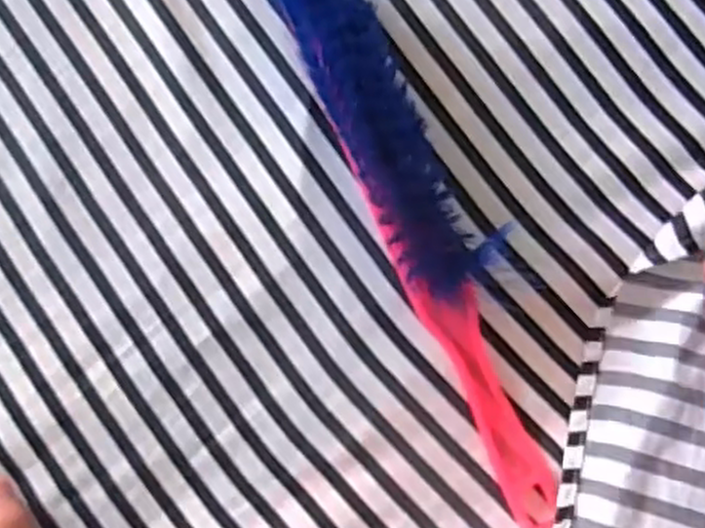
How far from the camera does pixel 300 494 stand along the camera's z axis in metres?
0.437

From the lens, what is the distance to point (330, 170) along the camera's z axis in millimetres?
442

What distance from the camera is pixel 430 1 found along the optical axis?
445mm

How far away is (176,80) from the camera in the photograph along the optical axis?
0.451m

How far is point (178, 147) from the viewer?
0.448 metres

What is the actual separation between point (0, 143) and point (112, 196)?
0.073m

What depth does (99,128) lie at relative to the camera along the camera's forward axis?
45.4cm

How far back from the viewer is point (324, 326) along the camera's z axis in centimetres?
44.0

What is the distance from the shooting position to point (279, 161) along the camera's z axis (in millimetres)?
443

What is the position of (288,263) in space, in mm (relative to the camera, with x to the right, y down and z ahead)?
(-36, -1, 442)

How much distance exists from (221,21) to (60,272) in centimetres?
17.0

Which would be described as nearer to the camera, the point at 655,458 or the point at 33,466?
the point at 655,458

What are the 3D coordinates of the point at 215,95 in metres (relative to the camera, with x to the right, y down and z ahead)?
(-0.079, -0.097, 0.448)

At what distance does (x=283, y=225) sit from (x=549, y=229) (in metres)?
0.147

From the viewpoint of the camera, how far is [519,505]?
1.390 feet

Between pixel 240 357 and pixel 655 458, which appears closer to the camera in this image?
pixel 655 458

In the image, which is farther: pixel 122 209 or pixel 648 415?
pixel 122 209

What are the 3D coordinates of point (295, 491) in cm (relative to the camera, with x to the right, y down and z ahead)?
(-3.1, 12.4, 43.8)

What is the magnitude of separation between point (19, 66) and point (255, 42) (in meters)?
0.140

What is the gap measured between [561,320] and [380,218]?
0.116 metres

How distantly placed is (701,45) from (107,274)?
358 mm
